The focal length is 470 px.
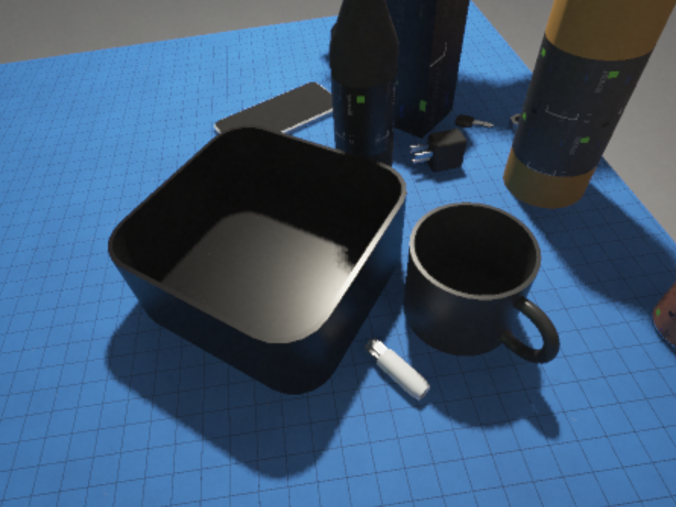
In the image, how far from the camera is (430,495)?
1.007 ft

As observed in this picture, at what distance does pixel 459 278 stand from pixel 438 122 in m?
0.223

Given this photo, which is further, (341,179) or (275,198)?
(275,198)

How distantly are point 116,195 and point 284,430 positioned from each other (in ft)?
1.058

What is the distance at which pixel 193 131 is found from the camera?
564 mm

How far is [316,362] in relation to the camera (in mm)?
323

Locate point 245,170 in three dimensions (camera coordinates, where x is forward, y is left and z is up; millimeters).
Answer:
(470, 95, 84)

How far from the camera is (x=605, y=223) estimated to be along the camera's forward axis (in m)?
0.442

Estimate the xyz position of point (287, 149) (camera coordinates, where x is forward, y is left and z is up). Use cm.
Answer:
(43.1, 4.7, 9.7)

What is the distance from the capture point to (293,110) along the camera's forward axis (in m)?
0.567

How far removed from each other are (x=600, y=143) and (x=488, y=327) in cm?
19.6

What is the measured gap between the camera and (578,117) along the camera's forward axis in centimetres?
37.9

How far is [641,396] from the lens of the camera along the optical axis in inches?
13.47

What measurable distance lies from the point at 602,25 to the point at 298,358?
0.304m

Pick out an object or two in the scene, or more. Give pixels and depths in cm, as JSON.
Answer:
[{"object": "mug", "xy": [474, 266], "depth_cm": 40.9}, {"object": "bin", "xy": [266, 252], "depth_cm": 43.4}, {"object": "plug", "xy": [442, 151], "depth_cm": 47.3}]

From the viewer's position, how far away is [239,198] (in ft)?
1.580
